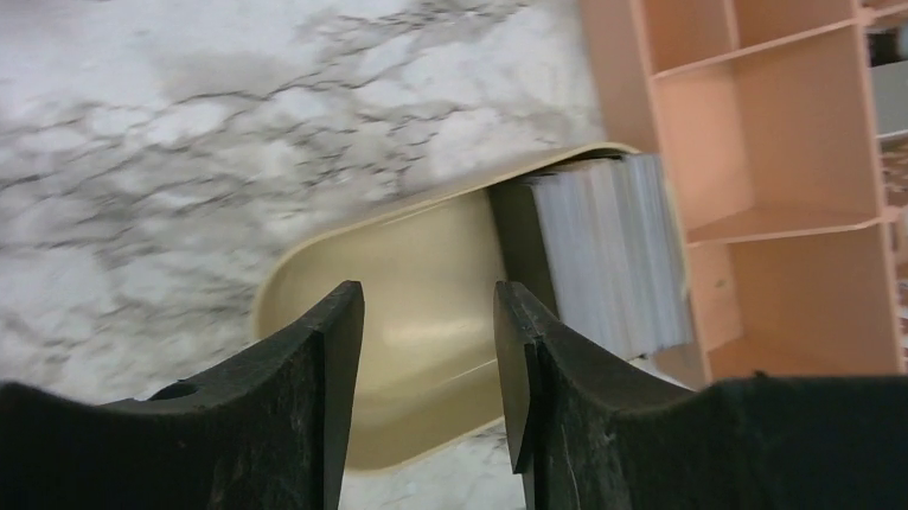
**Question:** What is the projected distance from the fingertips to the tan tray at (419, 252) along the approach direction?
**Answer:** It's 66 mm.

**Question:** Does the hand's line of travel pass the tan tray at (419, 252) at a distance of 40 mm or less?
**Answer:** nope

